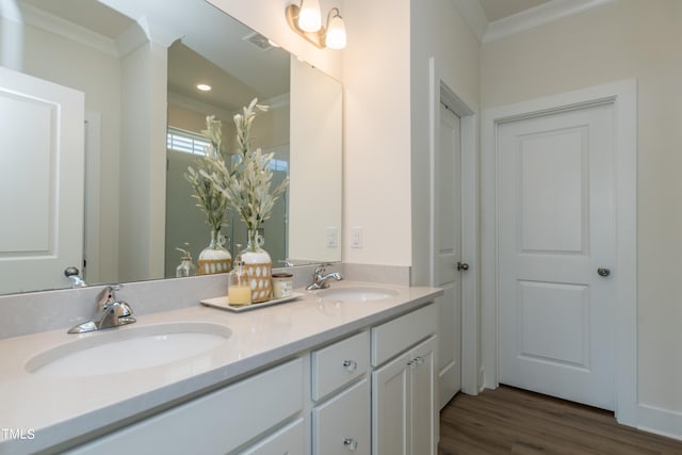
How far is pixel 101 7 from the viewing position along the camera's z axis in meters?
1.01

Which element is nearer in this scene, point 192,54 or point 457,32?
point 192,54

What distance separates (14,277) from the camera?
2.76ft

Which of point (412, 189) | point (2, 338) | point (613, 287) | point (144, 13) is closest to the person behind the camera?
point (2, 338)

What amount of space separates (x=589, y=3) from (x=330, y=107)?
6.03ft

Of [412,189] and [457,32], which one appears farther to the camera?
[457,32]

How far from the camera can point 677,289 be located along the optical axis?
192 cm

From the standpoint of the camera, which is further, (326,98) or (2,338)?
(326,98)

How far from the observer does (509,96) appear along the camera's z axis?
2.51m

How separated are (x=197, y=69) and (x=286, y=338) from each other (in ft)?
3.50

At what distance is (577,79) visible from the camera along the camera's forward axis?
89.4 inches

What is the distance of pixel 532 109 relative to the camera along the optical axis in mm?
2408

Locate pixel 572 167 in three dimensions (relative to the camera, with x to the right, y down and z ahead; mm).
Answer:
(1543, -397, 2326)

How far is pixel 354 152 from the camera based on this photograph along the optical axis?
1902 millimetres

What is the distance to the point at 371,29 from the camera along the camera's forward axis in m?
1.86

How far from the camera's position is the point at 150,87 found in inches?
44.8

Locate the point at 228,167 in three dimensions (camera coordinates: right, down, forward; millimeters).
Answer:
(-439, -233, 1365)

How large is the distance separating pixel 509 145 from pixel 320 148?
152cm

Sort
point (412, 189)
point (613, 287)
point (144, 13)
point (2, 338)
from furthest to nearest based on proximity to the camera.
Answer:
point (613, 287)
point (412, 189)
point (144, 13)
point (2, 338)

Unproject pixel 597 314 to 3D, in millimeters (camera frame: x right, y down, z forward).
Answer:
(1638, 558, 2232)

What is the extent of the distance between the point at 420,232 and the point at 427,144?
485mm

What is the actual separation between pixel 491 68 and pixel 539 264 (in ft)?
4.84

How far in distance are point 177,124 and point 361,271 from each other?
109 centimetres
